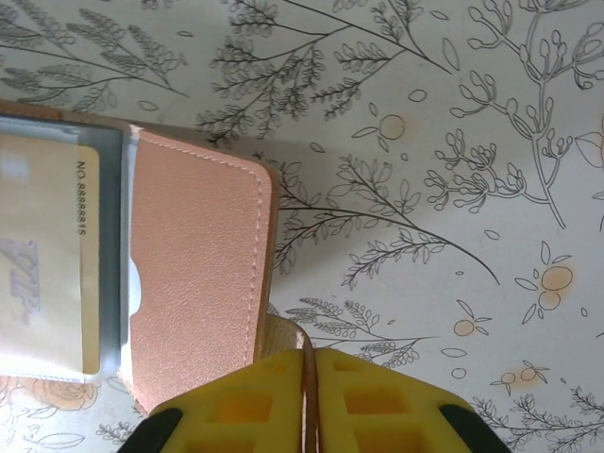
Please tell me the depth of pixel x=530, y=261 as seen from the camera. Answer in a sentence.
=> That's 14.9 centimeters.
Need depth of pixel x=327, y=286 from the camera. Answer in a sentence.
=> Its depth is about 14.9 centimeters.
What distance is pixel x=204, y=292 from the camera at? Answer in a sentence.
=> I'd say 12.0 centimeters.
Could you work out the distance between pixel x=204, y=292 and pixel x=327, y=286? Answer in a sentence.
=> That's roughly 5.1 centimeters.
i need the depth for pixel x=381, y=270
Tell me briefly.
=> Approximately 14.8 centimeters.
